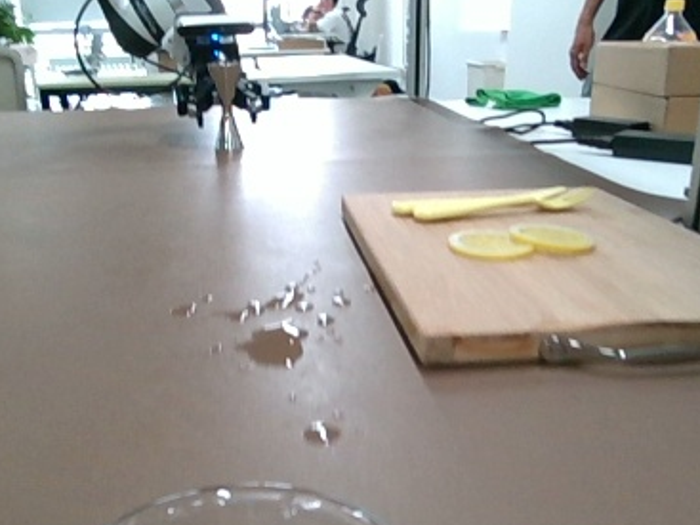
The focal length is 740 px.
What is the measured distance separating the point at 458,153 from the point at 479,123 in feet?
1.06

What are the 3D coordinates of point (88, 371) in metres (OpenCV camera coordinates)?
(-0.133, 0.055, 0.367)

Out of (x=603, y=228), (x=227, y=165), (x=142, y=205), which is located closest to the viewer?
(x=603, y=228)

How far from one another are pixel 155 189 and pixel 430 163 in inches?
13.37

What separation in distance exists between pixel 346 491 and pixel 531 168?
0.68 metres

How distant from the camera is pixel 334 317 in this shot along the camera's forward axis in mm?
435

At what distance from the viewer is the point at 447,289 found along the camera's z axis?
0.43m

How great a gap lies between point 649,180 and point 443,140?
1.103ft

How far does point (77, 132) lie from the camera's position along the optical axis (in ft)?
4.13

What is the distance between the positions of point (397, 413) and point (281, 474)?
6.7 centimetres

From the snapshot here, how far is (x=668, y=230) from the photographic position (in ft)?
1.81

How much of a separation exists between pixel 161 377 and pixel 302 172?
0.55 m

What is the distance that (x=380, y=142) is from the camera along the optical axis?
109.1 cm

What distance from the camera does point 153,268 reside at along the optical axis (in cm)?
53.3

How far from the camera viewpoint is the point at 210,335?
0.41 meters

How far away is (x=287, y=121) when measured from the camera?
1360 mm

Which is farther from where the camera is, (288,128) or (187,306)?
(288,128)

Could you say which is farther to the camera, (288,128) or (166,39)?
(288,128)

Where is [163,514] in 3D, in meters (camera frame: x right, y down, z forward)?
(-0.037, 0.050, 0.143)

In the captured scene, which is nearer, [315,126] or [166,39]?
[166,39]

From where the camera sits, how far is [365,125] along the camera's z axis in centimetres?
128.5

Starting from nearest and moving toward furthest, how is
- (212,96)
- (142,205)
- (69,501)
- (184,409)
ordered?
(69,501)
(184,409)
(142,205)
(212,96)

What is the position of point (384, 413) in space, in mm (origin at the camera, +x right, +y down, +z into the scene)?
(15, 67, 325)
